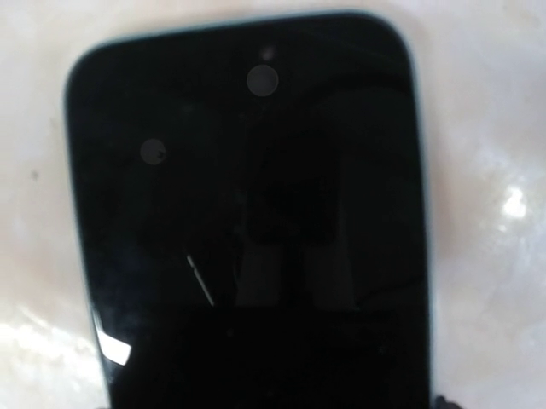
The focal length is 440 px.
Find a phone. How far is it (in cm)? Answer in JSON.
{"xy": [247, 158], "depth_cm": 8.6}
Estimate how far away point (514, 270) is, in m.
0.091
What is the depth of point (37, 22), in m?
0.088
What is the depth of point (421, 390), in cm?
8.7
